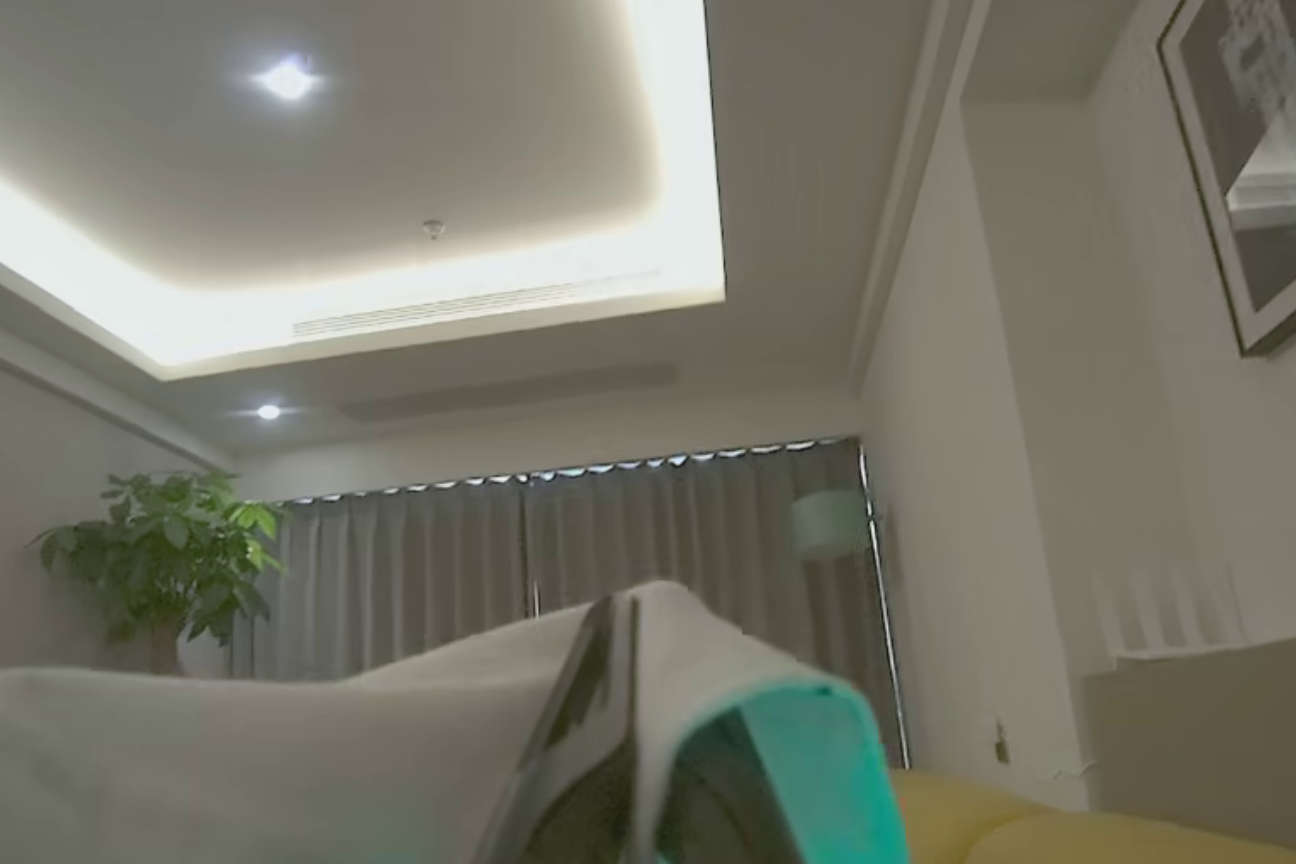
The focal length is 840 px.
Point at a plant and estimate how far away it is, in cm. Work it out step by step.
Location: (169, 559)
Endpoints: (111, 478), (233, 626)
Apparent size = sqrt((233 - 111)^2 + (626 - 478)^2) = 192 px
Actual size ≈ 72.5 cm
Distance = focal length * actual size / apparent size = 840 * 72.5 / 192 = 317.2 cm
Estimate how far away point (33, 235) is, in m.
2.606
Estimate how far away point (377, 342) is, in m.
3.220
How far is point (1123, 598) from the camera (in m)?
1.544
